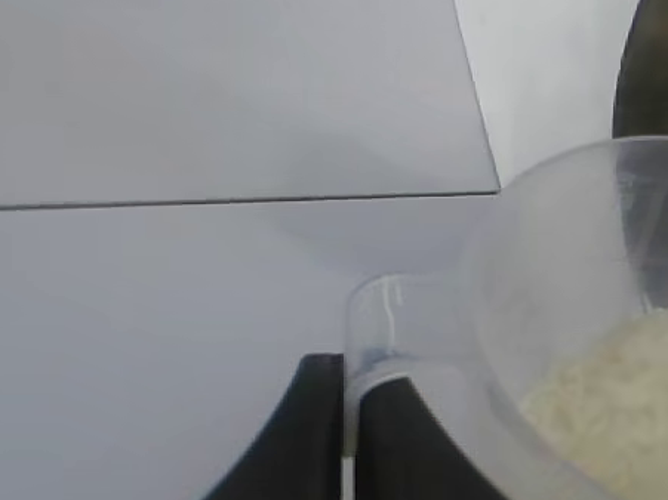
[request] please estimate depth for the surface at (8, 258)
[reply] 40.1 cm
[request] Range to the surface at (114, 161)?
[reply] 43.9 cm
[request] Looking at this photo, what's the depth of the surface at (203, 406)?
[reply] 41.0 cm
[request] Estimate depth: the surface at (113, 379).
[reply] 39.9 cm
[request] camera to the surface at (214, 127) distance pls
[reply] 46.8 cm
[request] Is it the surface at (57, 369) or the surface at (479, 56) that's farther from the camera?
[reply] the surface at (479, 56)
[request] dist the surface at (113, 379) to the surface at (57, 369)?
[reply] 2.8 cm
